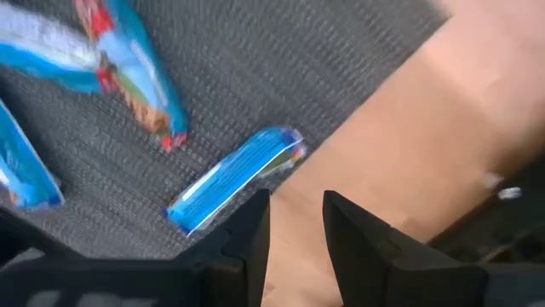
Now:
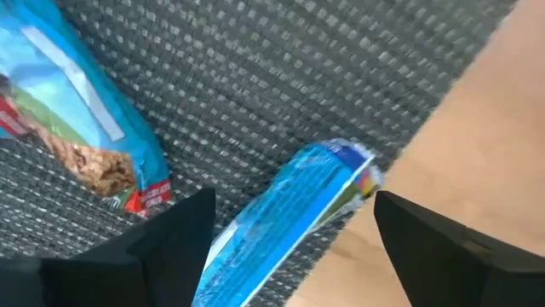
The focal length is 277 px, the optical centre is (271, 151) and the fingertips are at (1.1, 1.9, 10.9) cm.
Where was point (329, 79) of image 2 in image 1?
[289, 91]
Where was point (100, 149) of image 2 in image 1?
[156, 109]
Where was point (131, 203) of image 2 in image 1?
[165, 141]
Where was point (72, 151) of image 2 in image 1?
[141, 107]
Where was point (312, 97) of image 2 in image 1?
[276, 99]
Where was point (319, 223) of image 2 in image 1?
[265, 171]
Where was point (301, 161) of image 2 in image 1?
[260, 135]
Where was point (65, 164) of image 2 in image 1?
[136, 113]
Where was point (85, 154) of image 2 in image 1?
[148, 110]
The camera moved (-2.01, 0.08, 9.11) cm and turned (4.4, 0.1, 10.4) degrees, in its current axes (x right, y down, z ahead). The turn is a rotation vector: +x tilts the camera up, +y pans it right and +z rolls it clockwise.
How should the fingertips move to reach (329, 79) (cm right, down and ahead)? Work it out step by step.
Match in image 1: (289, 91)
Lens distortion: small
With the camera's turn undone = (289, 91) rotated by (-4.4, -0.1, -10.4) degrees = (279, 111)
Disparity in x = 279 − 329 = -50 px
Pixels from centre = 279 − 271 = 8 px
Depth = (focal length × move right − pixels from centre × move ahead) / disparity = (277 × (-2.01) − 8 × 9.11) / (-50) = (-556.77 − 72.88) / (-50) = -629.65 / (-50) = 12.6 cm
Right of the camera = (x − centre x) × depth / focal length = (329 − 271) × 12.6 / 277 = 2.6 cm
Down from the camera = (y − centre y) × depth / focal length = (79 − 151) × 12.6 / 277 = -3.3 cm
Offset = (right, down, depth) − fingertips = (2.6, -3.3, 12.6) − (1.1, 1.9, 10.9) = (1.5, -5.2, 1.7) cm
Between the fingers? no
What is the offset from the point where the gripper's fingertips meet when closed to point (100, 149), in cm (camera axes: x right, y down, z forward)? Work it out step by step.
Match in image 1: (156, 109)
Lens distortion: small
With the camera's turn undone = (156, 109) rotated by (-4.4, -0.1, -10.4) degrees = (152, 152)
Disparity in x = 152 − 100 = 52 px
Pixels from centre = 152 − 271 = -119 px
Depth = (focal length × move right − pixels from centre × move ahead) / disparity = (277 × (-2.01) − (-119) × 9.11) / 52 = (-556.77 − (-1084.09)) / 52 = 527.32 / 52 = 10.1 cm
Right of the camera = (x − centre x) × depth / focal length = (100 − 271) × 10.1 / 277 = -6.2 cm
Down from the camera = (y − centre y) × depth / focal length = (149 − 151) × 10.1 / 277 = -0.1 cm
Offset = (right, down, depth) − fingertips = (-6.2, -0.1, 10.1) − (1.1, 1.9, 10.9) = (-7.3, -2.0, -0.8) cm
Between the fingers? no
